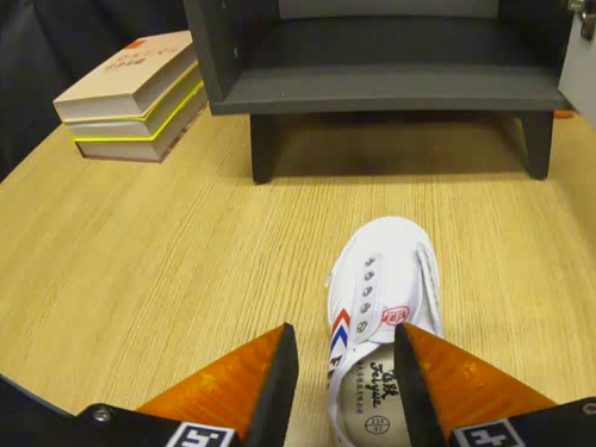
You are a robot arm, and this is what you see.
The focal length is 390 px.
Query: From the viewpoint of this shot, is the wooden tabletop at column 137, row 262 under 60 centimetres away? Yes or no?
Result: yes
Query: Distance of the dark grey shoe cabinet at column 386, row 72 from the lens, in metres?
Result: 0.33
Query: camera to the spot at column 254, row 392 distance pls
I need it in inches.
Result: 4
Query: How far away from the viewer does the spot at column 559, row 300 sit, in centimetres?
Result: 26
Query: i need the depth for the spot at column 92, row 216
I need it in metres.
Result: 0.42
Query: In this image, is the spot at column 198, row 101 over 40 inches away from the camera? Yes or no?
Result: no
